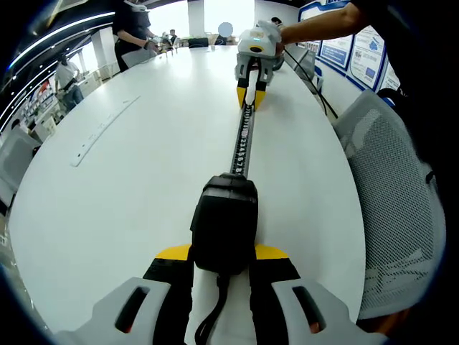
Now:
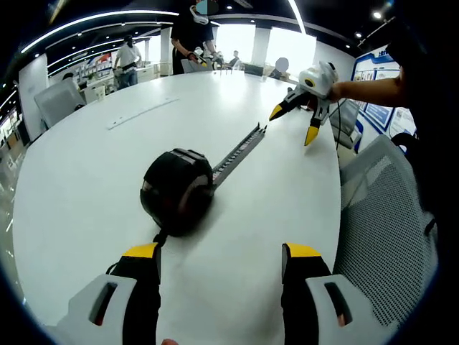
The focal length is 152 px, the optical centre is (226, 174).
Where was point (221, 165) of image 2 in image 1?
[235, 165]
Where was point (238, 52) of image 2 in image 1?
[174, 30]
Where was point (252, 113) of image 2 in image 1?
[225, 88]
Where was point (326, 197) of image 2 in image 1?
[335, 161]
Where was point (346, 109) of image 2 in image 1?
[303, 59]
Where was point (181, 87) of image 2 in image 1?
[134, 83]
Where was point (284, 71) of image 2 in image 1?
[229, 35]
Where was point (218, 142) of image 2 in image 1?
[213, 135]
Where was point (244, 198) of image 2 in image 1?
[276, 192]
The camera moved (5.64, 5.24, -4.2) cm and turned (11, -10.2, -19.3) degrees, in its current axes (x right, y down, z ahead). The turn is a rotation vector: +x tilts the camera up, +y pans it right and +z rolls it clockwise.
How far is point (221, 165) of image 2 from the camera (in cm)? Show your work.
Same point in image 1: (235, 165)
Lens distortion: small
Corrected for the turn = (235, 165) rotated by (-11, 10.2, 19.3) degrees = (260, 202)
Disparity in x = 260 - 221 = 39 px
Pixels from centre = 260 - 226 = 34 px
Depth = (focal length × move right - pixels from centre × move ahead) / disparity = (152 × 5.64 - 34 × (-4.2)) / 39 = (857.28 - (-142.8)) / 39 = 1000.08 / 39 = 25.6 cm
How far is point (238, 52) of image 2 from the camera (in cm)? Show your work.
Same point in image 1: (174, 30)
Lens distortion: too large to triangulate
Estimated depth ≈ 398.0 cm
